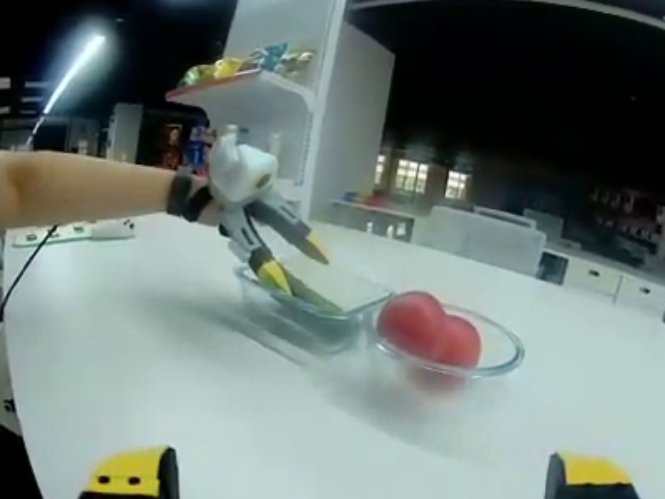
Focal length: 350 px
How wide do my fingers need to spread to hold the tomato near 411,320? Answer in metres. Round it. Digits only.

0.06

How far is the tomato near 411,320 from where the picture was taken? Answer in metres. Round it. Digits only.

0.30

